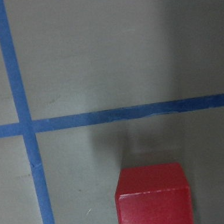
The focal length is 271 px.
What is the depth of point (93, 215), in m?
0.228
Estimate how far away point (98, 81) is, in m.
0.205
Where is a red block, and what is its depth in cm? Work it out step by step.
Position in the image: (156, 212)
Endpoints: (117, 214), (191, 206)
Size in pixels = √((191 - 117)² + (214 - 206)²) = 74 px
Physical size ≈ 5.0 cm
Depth = focal length × physical size / size in pixels = 271 × 5.0 / 74 = 18.3 cm
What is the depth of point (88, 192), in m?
0.223
